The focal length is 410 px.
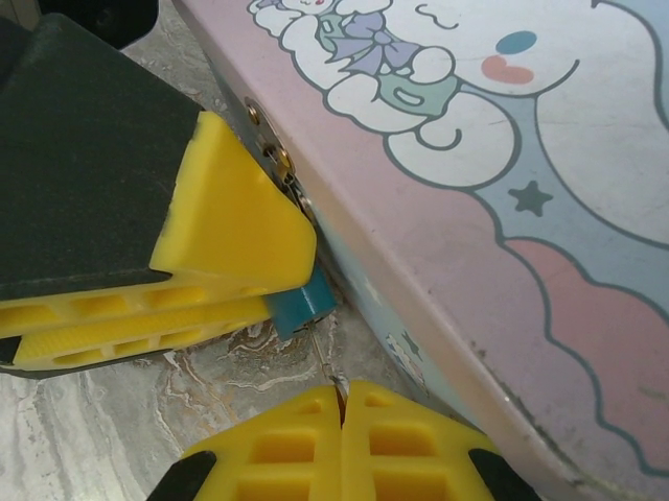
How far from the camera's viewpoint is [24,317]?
7.0 centimetres

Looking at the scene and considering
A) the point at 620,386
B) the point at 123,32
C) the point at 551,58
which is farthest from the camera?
the point at 123,32

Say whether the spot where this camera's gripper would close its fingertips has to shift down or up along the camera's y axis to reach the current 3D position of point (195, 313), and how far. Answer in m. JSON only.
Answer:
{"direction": "up", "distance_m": 0.020}

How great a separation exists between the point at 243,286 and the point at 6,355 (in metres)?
0.055

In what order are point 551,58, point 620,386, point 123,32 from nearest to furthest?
point 620,386
point 551,58
point 123,32

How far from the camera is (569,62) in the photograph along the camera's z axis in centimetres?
6.5

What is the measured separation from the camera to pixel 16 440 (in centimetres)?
14.1

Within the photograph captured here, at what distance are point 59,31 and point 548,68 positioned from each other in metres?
0.086

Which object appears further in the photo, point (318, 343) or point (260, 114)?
point (318, 343)

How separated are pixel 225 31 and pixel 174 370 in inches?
4.36

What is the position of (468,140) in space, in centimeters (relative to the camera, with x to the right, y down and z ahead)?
(2.0, -1.7, 6.3)

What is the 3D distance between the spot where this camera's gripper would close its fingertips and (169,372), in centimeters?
7.8

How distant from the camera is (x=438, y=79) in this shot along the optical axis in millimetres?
69

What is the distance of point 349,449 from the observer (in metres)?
0.064

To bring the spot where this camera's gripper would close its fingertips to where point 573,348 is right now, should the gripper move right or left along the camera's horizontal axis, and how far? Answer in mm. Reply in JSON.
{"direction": "right", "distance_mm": 27}

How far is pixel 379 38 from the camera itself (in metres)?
0.078

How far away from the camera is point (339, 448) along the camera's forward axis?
6.5 cm

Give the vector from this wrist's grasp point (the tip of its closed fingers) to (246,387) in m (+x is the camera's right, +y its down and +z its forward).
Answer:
(-0.031, 0.011, 0.044)

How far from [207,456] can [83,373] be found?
113 mm

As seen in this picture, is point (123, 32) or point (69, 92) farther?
point (123, 32)

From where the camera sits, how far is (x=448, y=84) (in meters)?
0.068

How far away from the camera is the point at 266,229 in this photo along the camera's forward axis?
85mm

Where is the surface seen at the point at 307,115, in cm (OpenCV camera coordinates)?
(-0.5, -2.5, 7.4)

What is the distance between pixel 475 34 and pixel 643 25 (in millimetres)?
26

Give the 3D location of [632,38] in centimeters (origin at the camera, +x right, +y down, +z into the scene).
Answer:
(4.7, -3.4, 6.4)

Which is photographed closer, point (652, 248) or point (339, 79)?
point (652, 248)

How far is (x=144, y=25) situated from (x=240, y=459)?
14.0 cm
